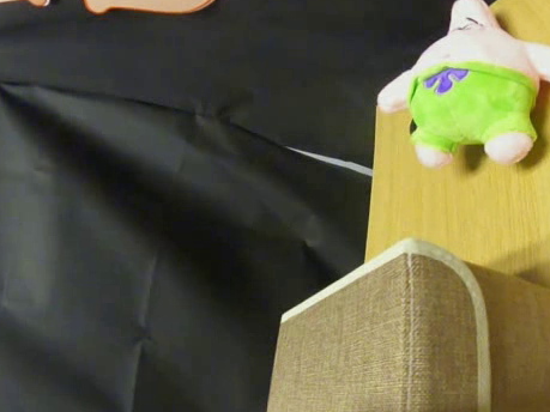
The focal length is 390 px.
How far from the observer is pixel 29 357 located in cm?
71.1

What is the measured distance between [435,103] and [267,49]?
59.1cm

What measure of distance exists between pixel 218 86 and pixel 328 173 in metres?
0.39

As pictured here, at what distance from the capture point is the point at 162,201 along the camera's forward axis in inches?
36.57

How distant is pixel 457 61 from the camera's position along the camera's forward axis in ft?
1.02

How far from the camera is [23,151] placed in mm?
867

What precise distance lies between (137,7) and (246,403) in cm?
104.5

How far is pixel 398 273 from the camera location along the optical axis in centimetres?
18.2

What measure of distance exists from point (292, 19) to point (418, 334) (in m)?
0.77

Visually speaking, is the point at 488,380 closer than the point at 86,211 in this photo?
Yes

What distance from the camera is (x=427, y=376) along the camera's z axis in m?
0.14

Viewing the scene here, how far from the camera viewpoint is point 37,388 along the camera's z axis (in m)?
0.69

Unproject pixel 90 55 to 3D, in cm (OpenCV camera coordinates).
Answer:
(-46.6, -45.7, 86.0)

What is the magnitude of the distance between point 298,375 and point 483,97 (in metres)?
0.30

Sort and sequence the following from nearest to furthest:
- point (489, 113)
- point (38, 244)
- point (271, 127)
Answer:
point (489, 113) < point (38, 244) < point (271, 127)

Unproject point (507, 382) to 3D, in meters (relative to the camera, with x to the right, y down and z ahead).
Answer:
(0.128, 0.106, 0.167)

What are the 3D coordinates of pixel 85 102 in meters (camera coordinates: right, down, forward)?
(-0.514, -0.343, 0.961)

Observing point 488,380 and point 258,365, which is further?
point 258,365

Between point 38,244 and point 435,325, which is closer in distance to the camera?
point 435,325

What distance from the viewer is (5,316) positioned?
0.73 m

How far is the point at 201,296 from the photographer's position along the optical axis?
857 mm

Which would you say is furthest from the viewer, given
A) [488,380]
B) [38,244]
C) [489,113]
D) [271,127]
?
[271,127]

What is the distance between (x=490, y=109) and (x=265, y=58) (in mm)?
656
